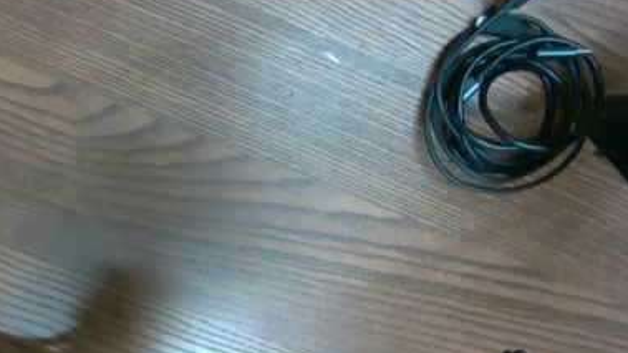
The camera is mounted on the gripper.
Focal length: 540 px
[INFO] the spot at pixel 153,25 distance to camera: 0.345 m
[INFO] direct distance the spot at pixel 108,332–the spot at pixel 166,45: 0.205 m
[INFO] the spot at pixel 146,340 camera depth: 0.371 m
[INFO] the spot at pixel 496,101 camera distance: 0.389 m
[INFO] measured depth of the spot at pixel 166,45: 0.348 m
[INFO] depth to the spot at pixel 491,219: 0.399 m
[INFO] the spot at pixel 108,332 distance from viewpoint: 0.366 m
